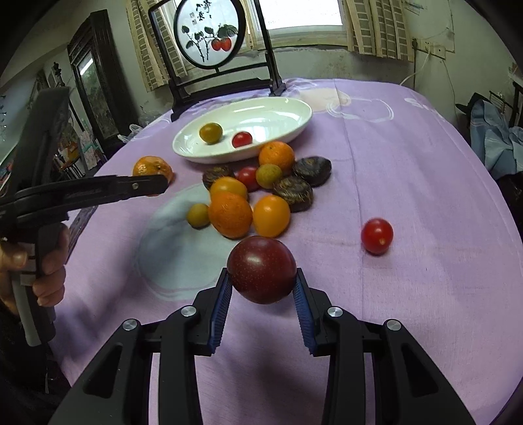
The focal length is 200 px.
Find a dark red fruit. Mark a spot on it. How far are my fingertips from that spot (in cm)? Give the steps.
Where the fingertips would meet: pixel (264, 278), depth ≈ 12.9 cm
Dark red fruit: pixel (260, 264), depth ≈ 10.3 cm
Forward = object depth − fingertip depth = 10.3 − 12.9 = -2.6 cm
Right of the fingertips ≈ -0.2 cm
Down from the fingertips ≈ -1.5 cm
Distance = √(forward² + right² + down²) = √((-2.6)² + (-0.2)² + (-1.5)²) = 3.0 cm
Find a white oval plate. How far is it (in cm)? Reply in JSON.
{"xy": [269, 118], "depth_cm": 36.1}
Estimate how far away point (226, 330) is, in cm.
14.0
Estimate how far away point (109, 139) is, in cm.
131.5
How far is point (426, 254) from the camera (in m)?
0.135
